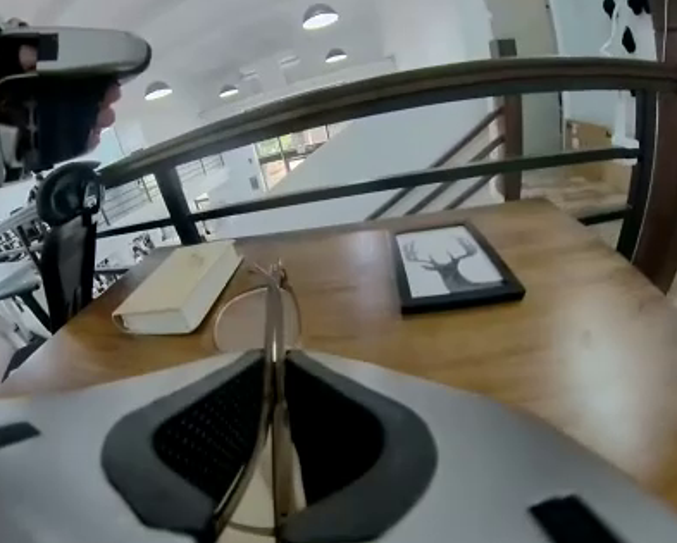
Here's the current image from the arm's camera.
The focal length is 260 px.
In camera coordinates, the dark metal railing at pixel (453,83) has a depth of 0.42 m.
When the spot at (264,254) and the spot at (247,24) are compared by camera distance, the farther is the spot at (247,24).
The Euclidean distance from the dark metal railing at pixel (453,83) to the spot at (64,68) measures 0.58 m.
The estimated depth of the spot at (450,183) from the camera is 1.89 m.
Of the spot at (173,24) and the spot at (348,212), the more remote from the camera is the spot at (173,24).
